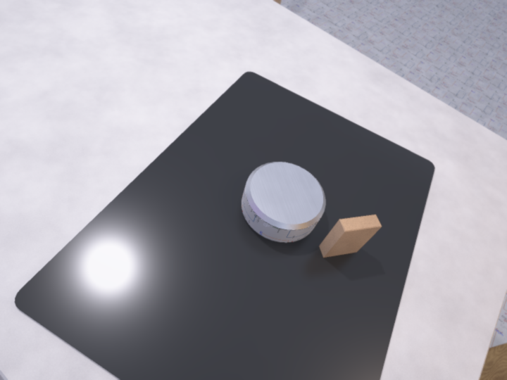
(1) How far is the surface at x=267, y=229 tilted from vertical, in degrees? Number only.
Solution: 0
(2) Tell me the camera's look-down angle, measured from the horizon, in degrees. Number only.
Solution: 53
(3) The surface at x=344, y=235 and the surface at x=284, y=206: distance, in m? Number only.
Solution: 0.06
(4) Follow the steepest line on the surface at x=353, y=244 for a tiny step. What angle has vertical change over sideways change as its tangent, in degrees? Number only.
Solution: 90
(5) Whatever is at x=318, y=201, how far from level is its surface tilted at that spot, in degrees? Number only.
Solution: 0
